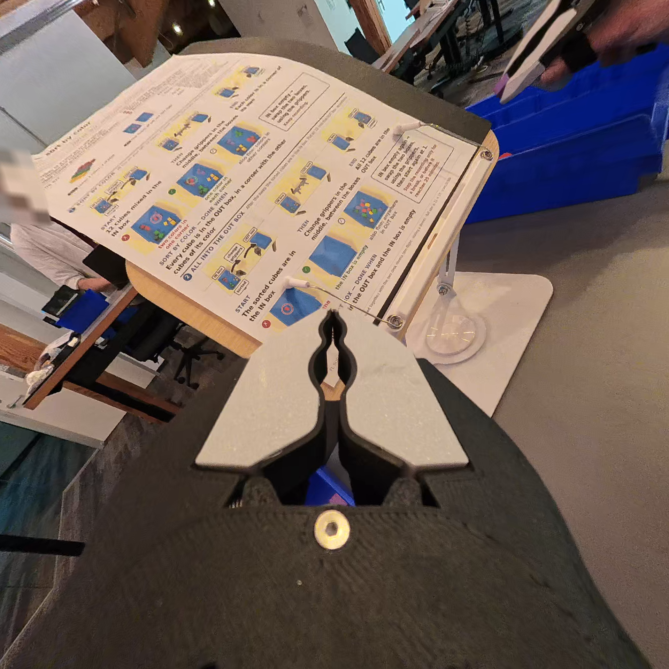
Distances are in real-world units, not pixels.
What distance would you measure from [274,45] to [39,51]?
4745mm

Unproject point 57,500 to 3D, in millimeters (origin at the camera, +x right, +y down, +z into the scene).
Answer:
(-3053, 1825, 3092)

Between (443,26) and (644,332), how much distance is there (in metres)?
3.63

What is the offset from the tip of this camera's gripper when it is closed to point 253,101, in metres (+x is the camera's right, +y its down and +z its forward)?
(-0.083, -0.229, 0.146)

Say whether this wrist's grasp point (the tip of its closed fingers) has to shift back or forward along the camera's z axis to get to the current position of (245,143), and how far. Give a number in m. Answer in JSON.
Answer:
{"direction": "forward", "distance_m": 0.127}

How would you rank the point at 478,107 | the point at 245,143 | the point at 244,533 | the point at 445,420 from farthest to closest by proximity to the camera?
the point at 478,107 → the point at 245,143 → the point at 445,420 → the point at 244,533

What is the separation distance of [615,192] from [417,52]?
123.55 inches

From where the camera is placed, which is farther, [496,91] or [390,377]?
[496,91]

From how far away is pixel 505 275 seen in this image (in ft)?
1.24

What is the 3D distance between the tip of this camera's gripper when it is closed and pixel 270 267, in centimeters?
11.3

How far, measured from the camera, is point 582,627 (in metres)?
0.04

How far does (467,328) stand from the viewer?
0.36m

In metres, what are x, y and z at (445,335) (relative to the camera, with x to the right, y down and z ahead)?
(0.147, 0.001, 0.372)

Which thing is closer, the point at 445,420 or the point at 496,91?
the point at 445,420

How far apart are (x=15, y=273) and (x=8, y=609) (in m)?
3.00

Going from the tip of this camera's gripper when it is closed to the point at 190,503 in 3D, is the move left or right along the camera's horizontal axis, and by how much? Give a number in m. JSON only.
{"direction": "left", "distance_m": 0.029}

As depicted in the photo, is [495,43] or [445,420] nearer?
[445,420]

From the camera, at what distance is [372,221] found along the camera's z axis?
0.826ft

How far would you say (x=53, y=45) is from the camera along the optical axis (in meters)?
2.98

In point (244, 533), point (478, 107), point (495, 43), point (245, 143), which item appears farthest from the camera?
point (495, 43)

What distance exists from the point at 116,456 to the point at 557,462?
368.7 cm

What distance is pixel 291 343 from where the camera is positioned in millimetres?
101

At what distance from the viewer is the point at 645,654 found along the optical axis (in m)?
0.17

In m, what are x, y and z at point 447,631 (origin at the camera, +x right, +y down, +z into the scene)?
(0.016, 0.041, 0.039)

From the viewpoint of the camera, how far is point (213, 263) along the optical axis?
0.754ft

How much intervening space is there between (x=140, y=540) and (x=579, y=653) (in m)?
0.07

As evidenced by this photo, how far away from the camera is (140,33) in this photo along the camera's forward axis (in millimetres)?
4888
